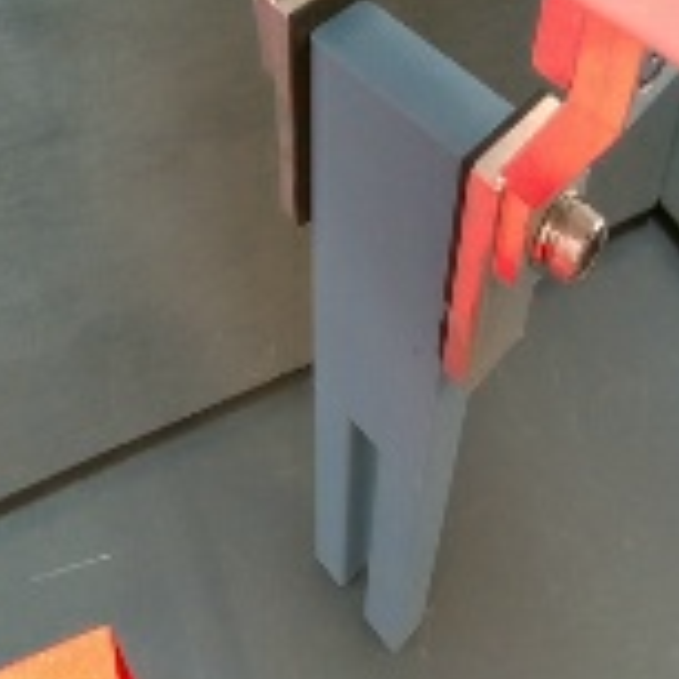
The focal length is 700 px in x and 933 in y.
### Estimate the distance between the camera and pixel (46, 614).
233 mm.

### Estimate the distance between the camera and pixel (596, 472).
261 mm.

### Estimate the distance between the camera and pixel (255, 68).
268 mm.

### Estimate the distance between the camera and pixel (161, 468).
263 mm.

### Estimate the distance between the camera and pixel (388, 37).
137 mm.

